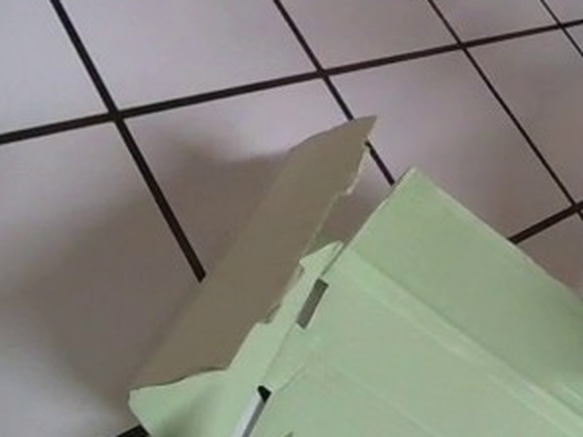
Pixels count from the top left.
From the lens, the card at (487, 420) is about 28.2 cm away.
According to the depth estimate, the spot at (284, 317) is 25.4 cm from the camera.
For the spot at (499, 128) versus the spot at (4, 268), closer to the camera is the spot at (4, 268).
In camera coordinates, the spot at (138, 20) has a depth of 29.8 cm.
